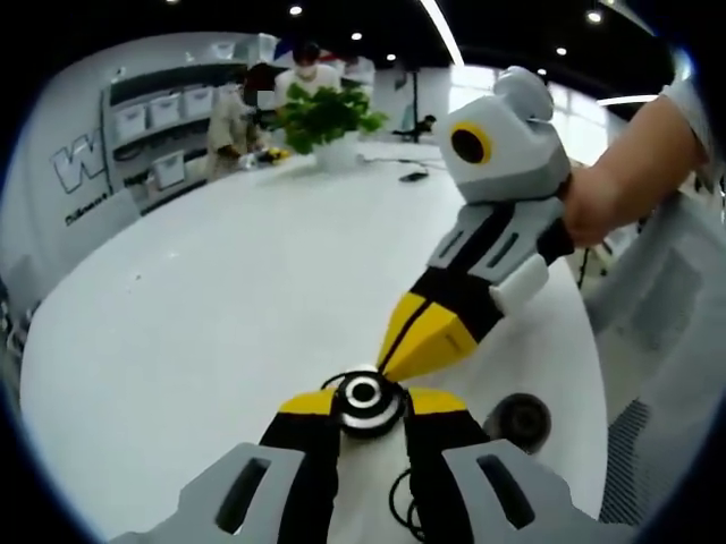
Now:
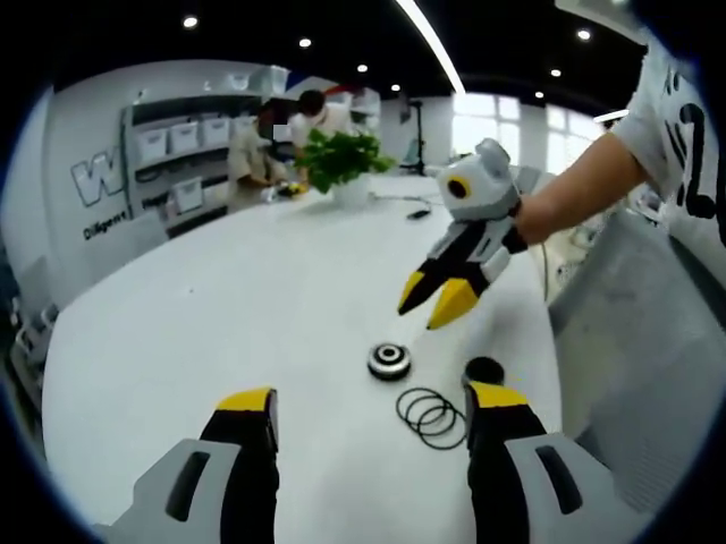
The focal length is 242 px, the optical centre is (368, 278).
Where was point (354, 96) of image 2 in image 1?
[347, 65]
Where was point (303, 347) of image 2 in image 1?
[241, 365]
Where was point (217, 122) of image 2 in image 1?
[200, 93]
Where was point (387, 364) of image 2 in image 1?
[362, 414]
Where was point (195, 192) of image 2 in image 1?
[177, 166]
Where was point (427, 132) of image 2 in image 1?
[423, 101]
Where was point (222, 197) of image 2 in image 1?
[202, 170]
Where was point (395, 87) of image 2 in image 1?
[390, 57]
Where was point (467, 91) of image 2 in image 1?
[466, 63]
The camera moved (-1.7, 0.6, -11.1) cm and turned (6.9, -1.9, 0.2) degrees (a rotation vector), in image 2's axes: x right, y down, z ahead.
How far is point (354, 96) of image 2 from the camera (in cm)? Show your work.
Same point in image 1: (347, 65)
Lens distortion: too large to triangulate
Depth by eye ≈ 321.6 cm
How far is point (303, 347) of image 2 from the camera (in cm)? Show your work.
Same point in image 1: (241, 365)
Lens distortion: too large to triangulate
Depth by eye ≈ 26.2 cm
